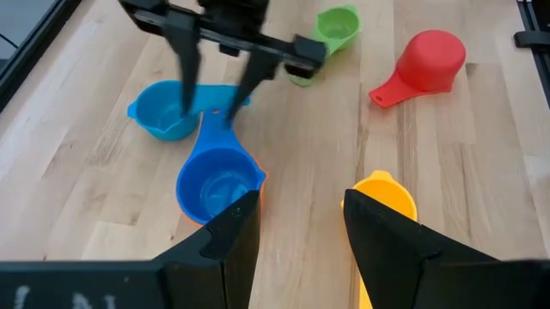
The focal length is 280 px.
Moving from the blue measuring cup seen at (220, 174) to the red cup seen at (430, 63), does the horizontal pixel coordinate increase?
yes
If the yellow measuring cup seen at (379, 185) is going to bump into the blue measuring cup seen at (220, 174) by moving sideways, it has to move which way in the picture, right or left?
left
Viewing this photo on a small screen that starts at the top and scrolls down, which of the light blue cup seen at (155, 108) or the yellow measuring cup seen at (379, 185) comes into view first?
the light blue cup
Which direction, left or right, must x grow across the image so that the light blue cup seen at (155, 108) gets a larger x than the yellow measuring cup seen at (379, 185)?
left
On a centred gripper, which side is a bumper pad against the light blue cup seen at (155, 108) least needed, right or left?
right
